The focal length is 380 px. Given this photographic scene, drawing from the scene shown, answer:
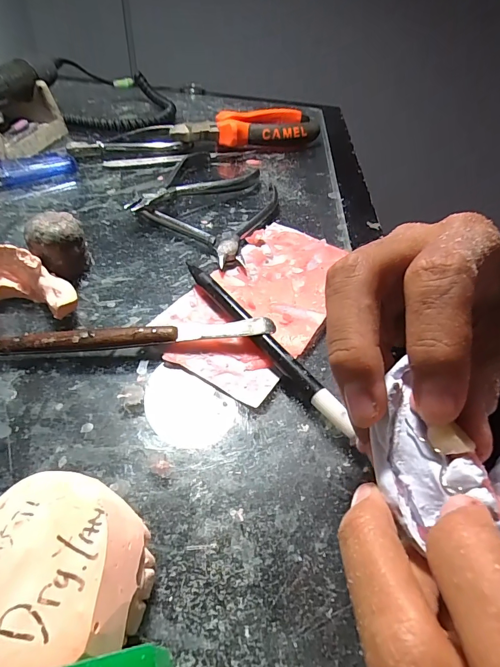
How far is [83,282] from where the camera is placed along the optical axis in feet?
0.730

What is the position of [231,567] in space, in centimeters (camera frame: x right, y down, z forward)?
(-0.7, 8.3, 13.3)

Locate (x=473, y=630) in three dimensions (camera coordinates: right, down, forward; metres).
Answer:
(0.037, 0.050, 0.063)

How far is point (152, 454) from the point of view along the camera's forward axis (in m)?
0.155

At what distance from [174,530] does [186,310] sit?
0.111 metres

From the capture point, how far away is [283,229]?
0.903ft

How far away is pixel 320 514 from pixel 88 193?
0.280 metres

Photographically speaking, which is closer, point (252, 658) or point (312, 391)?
point (252, 658)

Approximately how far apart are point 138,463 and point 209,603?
0.182 feet

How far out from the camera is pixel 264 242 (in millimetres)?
262

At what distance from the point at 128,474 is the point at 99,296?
0.110 m

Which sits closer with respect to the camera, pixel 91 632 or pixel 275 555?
pixel 91 632

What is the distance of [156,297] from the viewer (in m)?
0.221

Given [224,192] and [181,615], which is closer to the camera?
[181,615]

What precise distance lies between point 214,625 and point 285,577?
0.089 feet

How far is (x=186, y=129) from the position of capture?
35.0 centimetres

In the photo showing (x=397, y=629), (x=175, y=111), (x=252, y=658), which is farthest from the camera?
(x=175, y=111)

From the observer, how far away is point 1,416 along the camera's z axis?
161mm

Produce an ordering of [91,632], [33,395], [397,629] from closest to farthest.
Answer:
[397,629] → [91,632] → [33,395]

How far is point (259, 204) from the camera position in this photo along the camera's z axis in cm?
30.8

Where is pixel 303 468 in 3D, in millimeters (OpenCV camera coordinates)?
(22, 57, 158)

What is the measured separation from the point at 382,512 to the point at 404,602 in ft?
0.070

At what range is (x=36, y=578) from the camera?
99 millimetres
